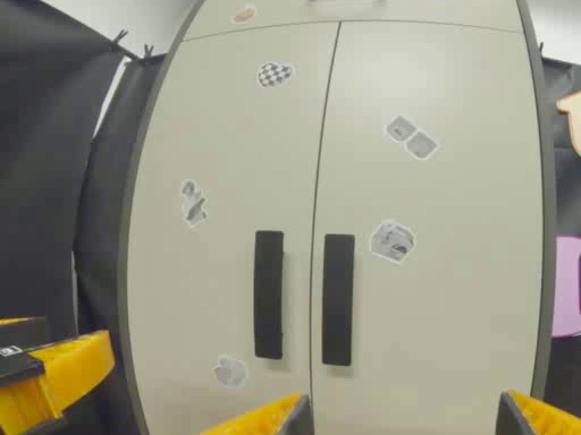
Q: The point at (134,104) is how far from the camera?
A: Somewhere near 106.2 centimeters.
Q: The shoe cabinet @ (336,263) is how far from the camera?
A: Somewhere near 35.9 centimeters.
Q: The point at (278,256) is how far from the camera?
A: Somewhere near 36.1 centimeters.
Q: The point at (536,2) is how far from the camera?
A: Somewhere near 94.0 centimeters.
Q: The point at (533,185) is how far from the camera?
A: Somewhere near 33.2 centimeters.
